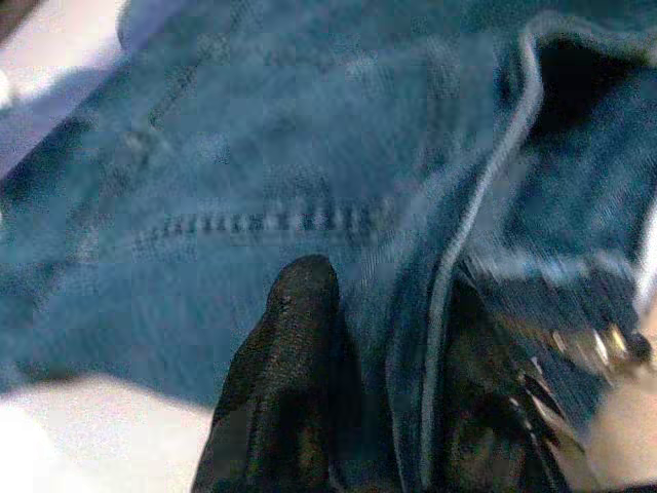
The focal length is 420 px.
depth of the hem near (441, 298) It's roughly 70 millimeters from the lens.
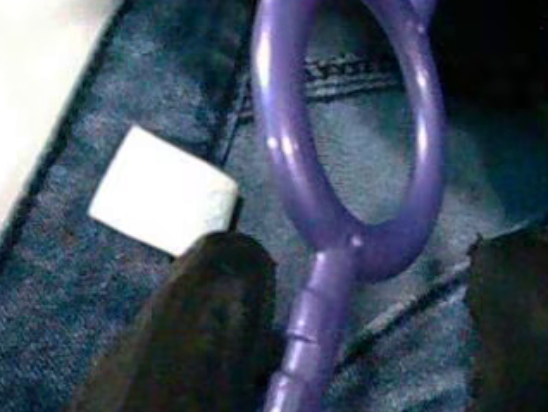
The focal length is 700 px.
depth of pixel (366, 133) It's roughly 134 millimeters from the lens.
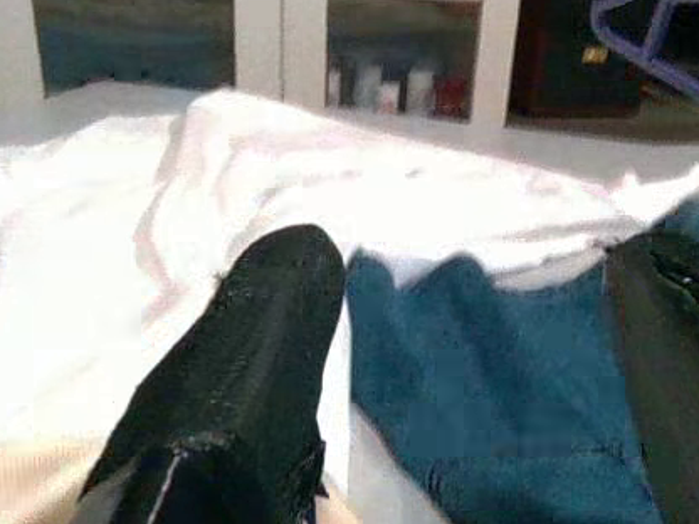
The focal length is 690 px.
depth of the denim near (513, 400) It's roughly 234 millimeters from the lens.
